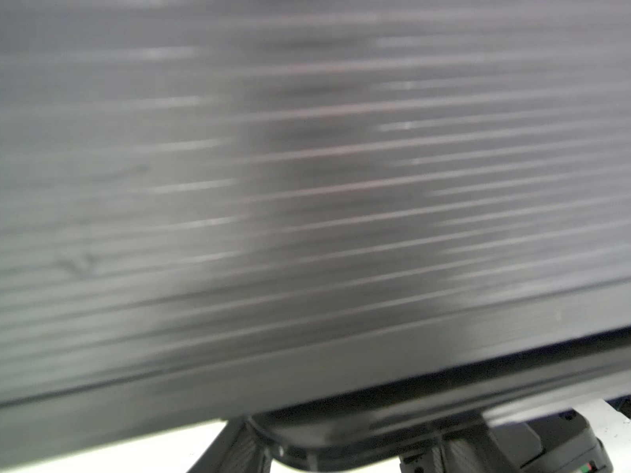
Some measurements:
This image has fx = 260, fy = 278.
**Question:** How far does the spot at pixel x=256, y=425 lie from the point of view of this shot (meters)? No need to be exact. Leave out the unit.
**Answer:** 0.07

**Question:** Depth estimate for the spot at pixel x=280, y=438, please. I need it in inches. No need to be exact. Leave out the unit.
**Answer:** 3

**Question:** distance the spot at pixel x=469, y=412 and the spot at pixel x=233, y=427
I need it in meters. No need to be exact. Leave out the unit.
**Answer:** 0.07

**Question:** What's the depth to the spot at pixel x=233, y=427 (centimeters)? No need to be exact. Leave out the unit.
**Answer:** 8

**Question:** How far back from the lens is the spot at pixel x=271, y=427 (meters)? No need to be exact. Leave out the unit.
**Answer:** 0.07

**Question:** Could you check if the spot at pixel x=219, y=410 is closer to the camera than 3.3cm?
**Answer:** no

